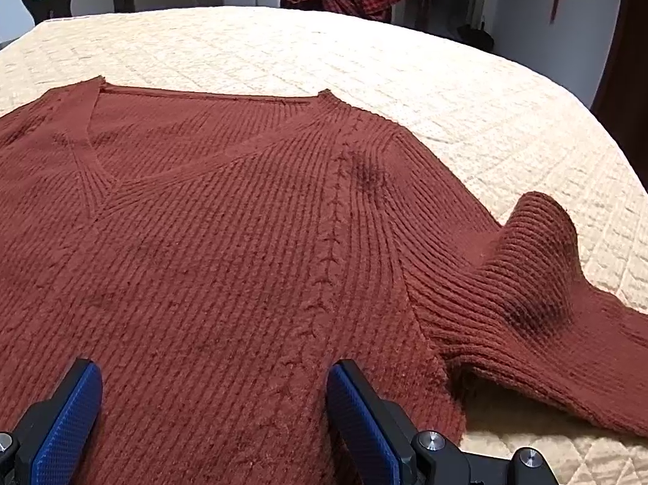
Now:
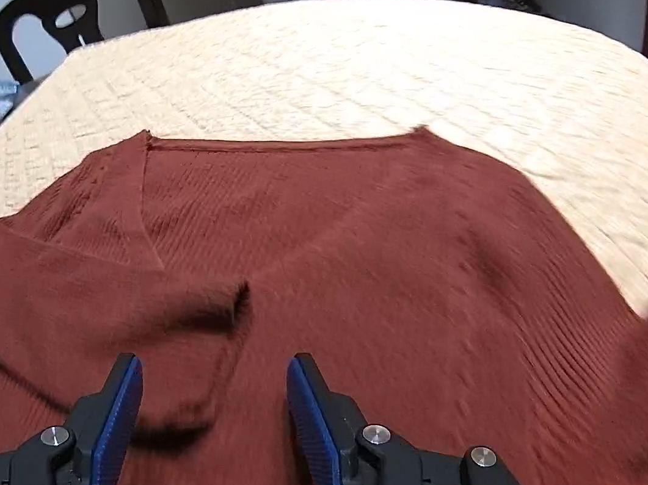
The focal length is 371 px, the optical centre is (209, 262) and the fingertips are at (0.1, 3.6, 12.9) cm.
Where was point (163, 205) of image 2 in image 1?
[107, 126]
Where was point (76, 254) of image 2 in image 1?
[25, 157]
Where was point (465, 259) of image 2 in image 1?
[343, 169]
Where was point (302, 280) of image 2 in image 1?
[211, 173]
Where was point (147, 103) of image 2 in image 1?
[105, 64]
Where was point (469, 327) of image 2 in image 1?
[343, 208]
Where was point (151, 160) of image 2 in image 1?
[102, 98]
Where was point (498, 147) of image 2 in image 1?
[393, 116]
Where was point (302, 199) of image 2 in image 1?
[220, 127]
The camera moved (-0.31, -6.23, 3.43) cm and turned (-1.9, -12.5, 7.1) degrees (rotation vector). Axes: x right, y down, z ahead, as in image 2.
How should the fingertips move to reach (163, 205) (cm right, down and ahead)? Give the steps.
Same point in image 1: (107, 126)
Lens distortion: too large to triangulate
Estimated depth ~ 20.9 cm
Right of the camera = (x - centre x) * depth / focal length = (163 - 209) * 20.9 / 371 = -2.6 cm
Down from the camera = (y - centre y) * depth / focal length = (205 - 262) * 20.9 / 371 = -3.2 cm
From the fingertips = (right, down, depth) - fingertips = (-2.6, -3.2, 20.9) - (0.1, 3.6, 12.9) = (-2.7, -6.8, 8.0) cm
Between the fingers? no
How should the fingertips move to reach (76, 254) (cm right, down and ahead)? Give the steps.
Same point in image 1: (25, 157)
Lens distortion: too large to triangulate
Estimated depth ~ 20.4 cm
Right of the camera ~ -7.7 cm
Down from the camera ~ -0.5 cm
From the fingertips = (right, down, depth) - fingertips = (-7.7, -0.5, 20.4) - (0.1, 3.6, 12.9) = (-7.8, -4.1, 7.5) cm
Between the fingers? no
